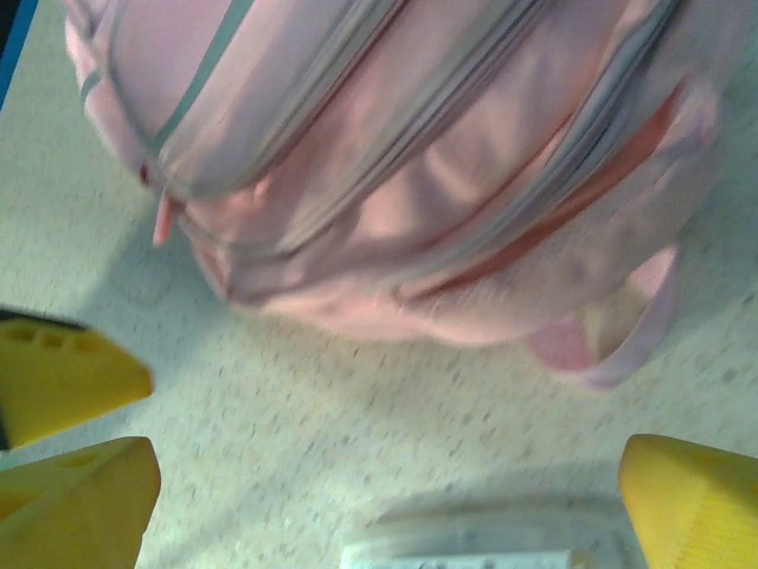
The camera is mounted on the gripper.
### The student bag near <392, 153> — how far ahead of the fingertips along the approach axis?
10.2 centimetres ahead.

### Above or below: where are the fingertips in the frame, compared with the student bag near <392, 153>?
In the frame, the fingertips are below the student bag near <392, 153>.

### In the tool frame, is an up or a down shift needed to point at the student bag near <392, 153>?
Go up.

